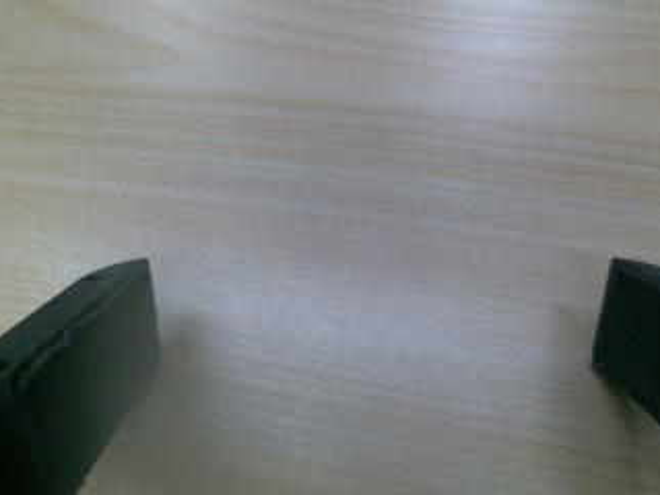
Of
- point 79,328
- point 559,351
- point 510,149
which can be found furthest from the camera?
point 510,149

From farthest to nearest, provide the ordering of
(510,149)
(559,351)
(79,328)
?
1. (510,149)
2. (559,351)
3. (79,328)

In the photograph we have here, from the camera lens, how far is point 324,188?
0.117 meters

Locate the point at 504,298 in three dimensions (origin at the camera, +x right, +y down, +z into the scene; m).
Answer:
(0.041, 0.012, 0.105)

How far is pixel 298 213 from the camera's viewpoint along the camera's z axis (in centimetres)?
11.4

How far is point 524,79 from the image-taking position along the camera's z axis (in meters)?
0.133

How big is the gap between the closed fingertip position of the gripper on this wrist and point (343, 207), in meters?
0.018

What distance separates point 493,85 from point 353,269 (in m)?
0.073

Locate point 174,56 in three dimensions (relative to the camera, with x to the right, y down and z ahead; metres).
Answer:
(-0.048, -0.059, 0.138)

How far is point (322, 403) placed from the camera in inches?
3.73

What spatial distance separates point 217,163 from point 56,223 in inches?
1.68

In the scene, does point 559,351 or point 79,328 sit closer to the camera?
point 79,328

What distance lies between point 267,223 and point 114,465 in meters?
0.061

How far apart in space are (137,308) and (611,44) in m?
0.156

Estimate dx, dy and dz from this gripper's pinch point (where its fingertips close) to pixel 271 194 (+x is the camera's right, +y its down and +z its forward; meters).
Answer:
(-0.025, -0.020, 0.004)

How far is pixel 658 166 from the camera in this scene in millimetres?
120

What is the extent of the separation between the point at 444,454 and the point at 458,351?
22 millimetres

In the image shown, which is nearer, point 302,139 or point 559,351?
point 559,351

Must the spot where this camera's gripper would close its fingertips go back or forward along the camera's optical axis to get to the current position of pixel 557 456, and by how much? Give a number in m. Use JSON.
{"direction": "back", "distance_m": 0.022}

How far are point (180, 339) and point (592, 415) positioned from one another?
0.298 ft

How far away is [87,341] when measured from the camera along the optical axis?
6.5 centimetres

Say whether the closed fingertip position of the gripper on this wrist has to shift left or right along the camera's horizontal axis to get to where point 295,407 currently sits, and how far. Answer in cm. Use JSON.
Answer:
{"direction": "left", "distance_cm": 1.7}

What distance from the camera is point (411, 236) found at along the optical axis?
0.365 ft

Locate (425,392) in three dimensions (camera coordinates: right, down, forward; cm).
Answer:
(2.1, 3.1, 9.6)

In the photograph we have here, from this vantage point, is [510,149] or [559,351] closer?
[559,351]

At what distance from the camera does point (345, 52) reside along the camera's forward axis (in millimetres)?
138

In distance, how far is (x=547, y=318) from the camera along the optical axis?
10.3 cm
